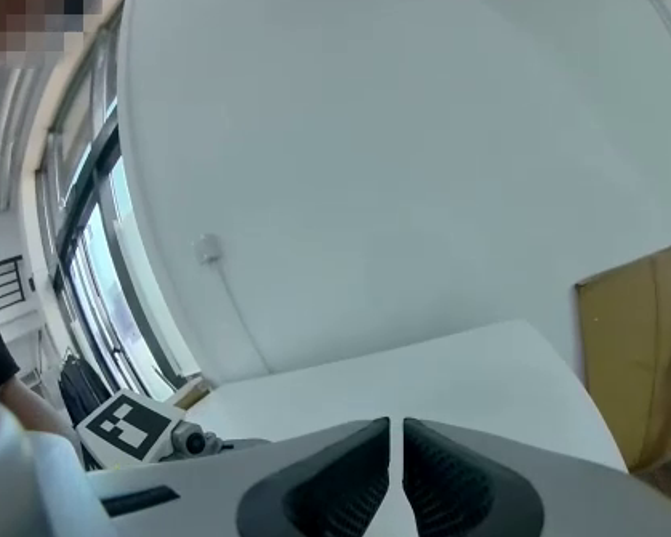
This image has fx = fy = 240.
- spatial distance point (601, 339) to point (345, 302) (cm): 82.6
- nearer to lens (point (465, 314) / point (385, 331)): point (465, 314)
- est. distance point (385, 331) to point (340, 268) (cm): 23.0
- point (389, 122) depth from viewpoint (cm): 59.8
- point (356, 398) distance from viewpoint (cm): 42.8
